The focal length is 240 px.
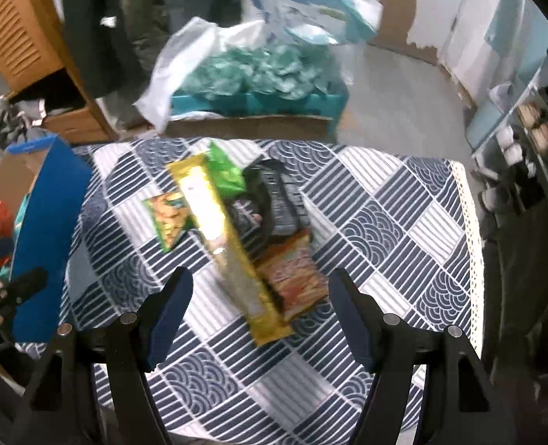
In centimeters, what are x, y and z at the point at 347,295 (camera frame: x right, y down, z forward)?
(3.1, 3.0, 9.2)

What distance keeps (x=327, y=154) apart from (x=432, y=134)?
2.902 feet

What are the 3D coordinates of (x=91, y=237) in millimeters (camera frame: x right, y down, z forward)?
(-256, 24, 263)

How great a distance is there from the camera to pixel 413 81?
984 mm

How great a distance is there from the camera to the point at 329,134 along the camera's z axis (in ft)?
1.645

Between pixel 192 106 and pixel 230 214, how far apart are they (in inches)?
9.67

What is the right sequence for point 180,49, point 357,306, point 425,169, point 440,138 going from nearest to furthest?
point 357,306 < point 425,169 < point 180,49 < point 440,138

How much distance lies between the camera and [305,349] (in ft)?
0.806

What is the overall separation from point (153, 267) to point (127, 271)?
0.124 ft

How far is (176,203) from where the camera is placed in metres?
0.250

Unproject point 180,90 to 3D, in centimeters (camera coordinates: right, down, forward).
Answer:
(-17.2, -24.5, 36.7)

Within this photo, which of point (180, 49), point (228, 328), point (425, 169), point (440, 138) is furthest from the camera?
point (440, 138)

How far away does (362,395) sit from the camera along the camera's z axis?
21.4cm

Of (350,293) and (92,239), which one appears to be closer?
(350,293)

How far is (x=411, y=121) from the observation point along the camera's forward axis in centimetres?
86.5

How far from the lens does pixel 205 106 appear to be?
391 mm

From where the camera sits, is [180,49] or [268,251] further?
[180,49]

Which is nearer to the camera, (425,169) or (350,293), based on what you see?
(350,293)

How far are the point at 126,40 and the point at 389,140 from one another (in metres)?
0.928

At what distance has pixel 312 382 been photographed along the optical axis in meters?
0.226

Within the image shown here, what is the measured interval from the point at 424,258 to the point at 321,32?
0.355 metres

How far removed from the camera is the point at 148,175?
305 mm

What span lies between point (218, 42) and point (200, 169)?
0.344 meters
